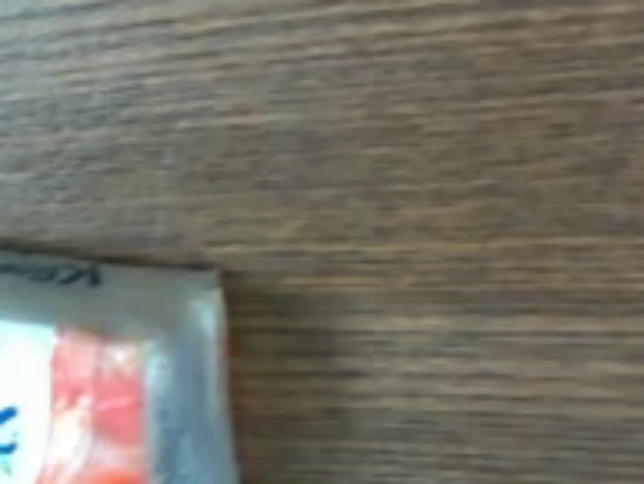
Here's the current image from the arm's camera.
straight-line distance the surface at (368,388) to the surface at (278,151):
1 inch
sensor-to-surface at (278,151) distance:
5 inches
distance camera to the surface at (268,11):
5 inches
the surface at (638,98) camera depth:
4 inches
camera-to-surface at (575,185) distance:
5 inches
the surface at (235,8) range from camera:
5 inches
